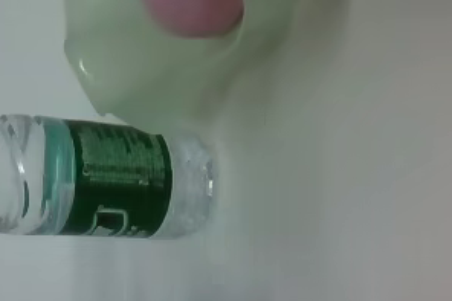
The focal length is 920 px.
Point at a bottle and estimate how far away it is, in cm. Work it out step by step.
Location: (26, 174)
Endpoints: (33, 232), (37, 116)
Span in the image = √((37 − 33)² + (232 − 116)²) = 116 px
True span ≈ 5.7 cm
Depth = focal length × true span ÷ span in the image = 920 × 5.7 ÷ 116 = 45.2 cm
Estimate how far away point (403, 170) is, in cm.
36.0
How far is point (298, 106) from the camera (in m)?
0.42
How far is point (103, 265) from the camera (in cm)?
59.8
